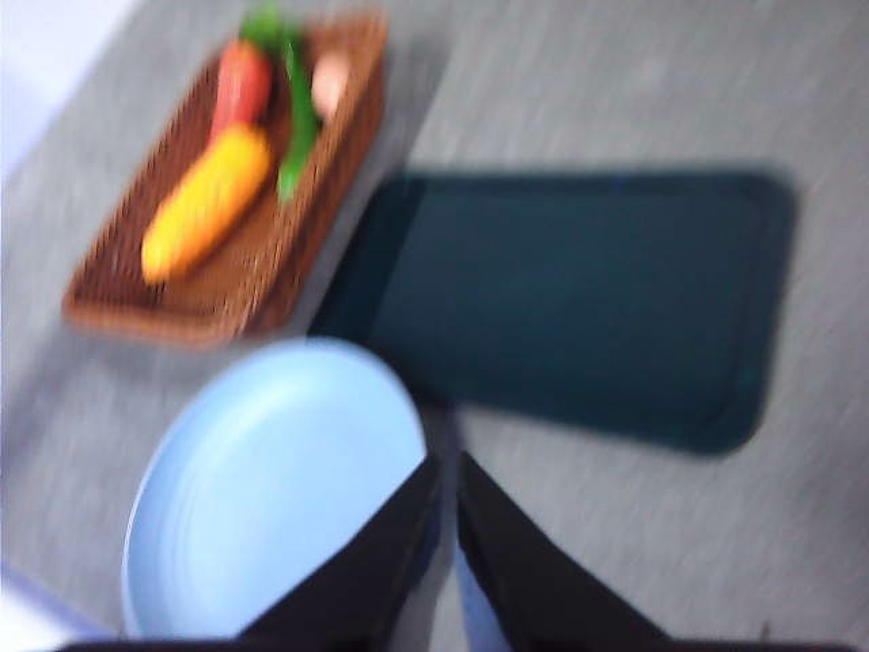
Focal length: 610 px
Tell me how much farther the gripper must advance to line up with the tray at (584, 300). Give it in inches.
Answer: 8.2 inches from the fingertips.
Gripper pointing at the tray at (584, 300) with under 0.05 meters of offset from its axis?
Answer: No.
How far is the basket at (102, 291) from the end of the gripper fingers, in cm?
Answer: The gap is 43.7 centimeters.
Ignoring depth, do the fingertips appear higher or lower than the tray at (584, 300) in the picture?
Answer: In the picture, the fingertips appear lower than the tray at (584, 300).
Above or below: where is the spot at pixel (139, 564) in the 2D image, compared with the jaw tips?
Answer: The spot at pixel (139, 564) appears below the jaw tips in the 2D image.
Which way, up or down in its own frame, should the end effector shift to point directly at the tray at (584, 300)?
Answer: Go down.
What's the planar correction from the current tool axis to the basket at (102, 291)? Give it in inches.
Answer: Shift 10.3 inches left and 2.9 inches down.
